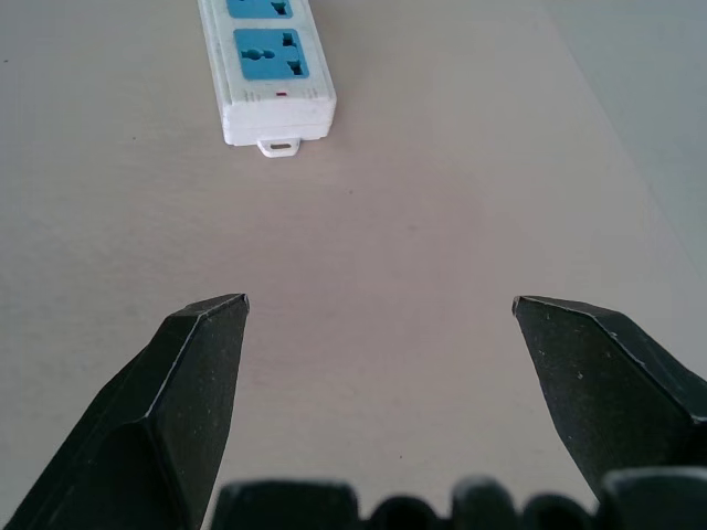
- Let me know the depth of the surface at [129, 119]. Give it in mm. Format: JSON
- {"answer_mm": 229}
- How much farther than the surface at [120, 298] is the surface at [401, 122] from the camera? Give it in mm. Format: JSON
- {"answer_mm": 71}
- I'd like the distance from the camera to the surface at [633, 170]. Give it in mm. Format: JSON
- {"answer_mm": 300}
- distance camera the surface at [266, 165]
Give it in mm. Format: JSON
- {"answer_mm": 234}
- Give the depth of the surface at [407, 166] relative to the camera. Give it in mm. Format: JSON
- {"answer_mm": 254}
